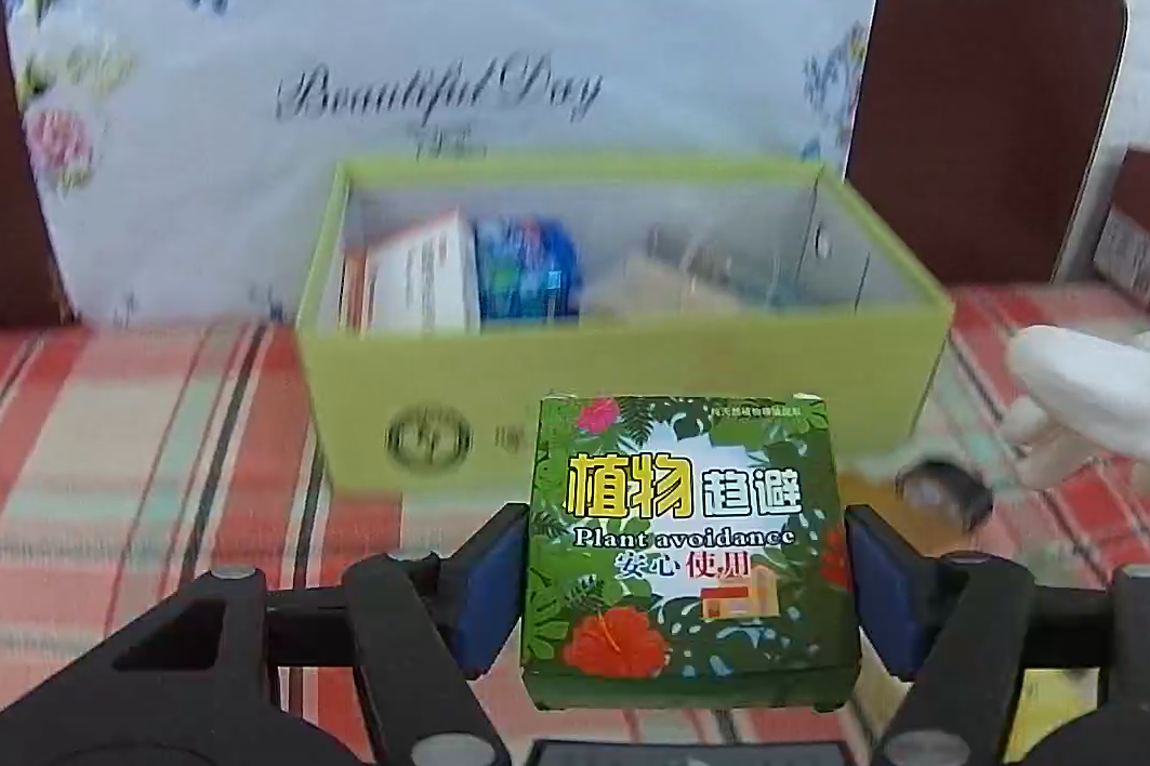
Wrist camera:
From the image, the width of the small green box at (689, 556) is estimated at 55 mm.
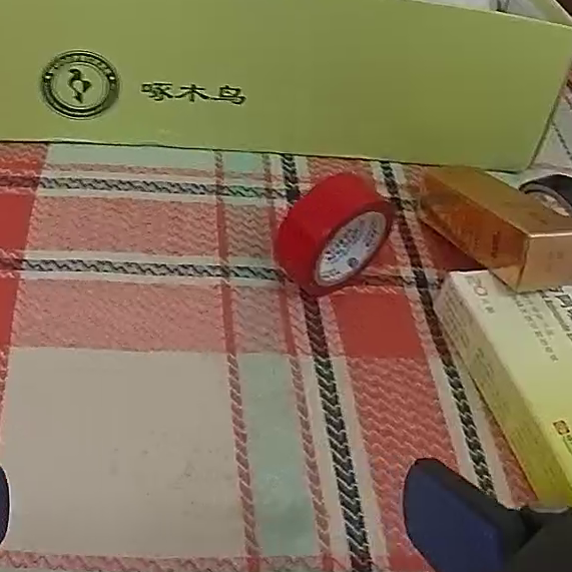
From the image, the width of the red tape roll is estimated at 46 mm.
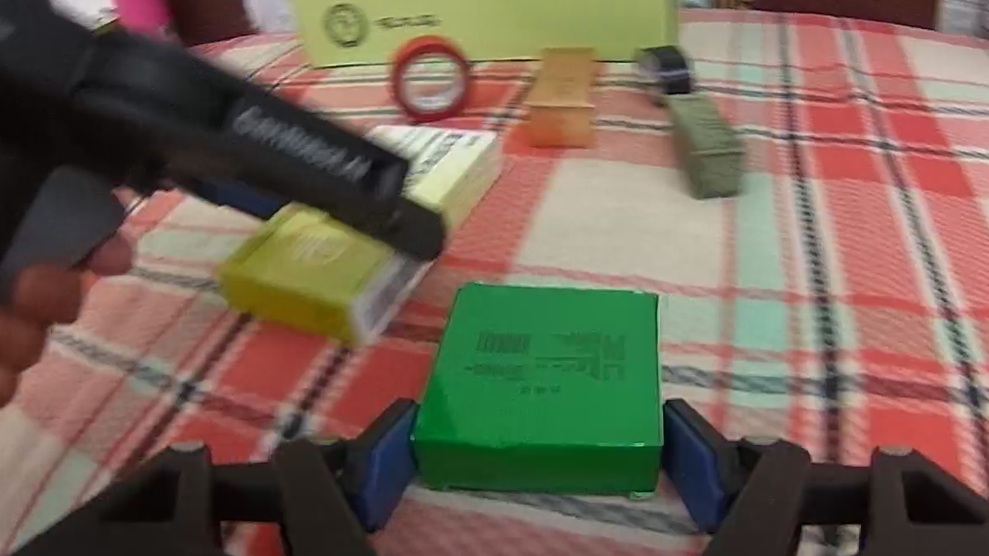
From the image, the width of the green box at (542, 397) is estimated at 51 mm.
